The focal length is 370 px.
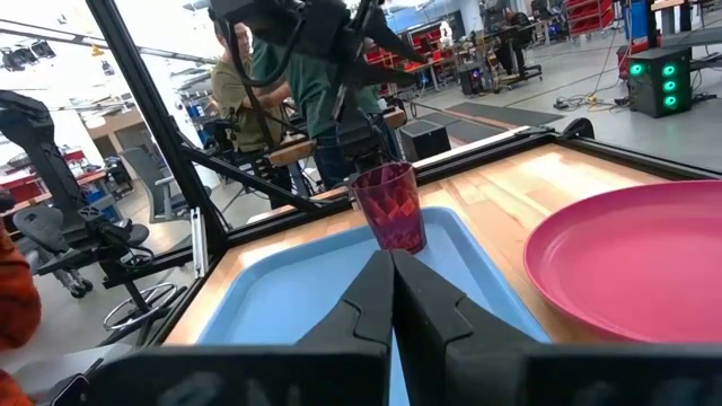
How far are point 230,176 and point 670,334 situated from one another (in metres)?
0.719

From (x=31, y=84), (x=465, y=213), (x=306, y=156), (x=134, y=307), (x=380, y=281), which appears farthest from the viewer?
(x=31, y=84)

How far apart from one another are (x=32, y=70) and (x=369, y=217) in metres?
5.224

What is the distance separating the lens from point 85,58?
13.587ft

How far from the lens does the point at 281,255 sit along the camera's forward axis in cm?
57.9

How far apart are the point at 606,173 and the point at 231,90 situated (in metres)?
1.919

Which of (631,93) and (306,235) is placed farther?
(631,93)

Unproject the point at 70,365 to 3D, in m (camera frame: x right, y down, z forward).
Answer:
(-0.358, 0.206, 0.447)

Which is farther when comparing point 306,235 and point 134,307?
point 134,307

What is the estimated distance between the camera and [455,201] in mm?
626

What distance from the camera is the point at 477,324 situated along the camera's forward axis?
6.3 cm

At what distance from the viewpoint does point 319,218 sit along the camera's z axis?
77.1 centimetres

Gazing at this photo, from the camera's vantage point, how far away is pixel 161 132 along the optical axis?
2.319ft

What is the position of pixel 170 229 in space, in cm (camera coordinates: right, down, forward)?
(-177.3, 27.4, 341.3)

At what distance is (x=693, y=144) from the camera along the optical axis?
7.362 feet

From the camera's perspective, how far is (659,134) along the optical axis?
8.274ft

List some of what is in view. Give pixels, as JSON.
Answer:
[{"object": "office chair", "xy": [44, 228]}]

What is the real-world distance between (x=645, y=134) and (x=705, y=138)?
354mm
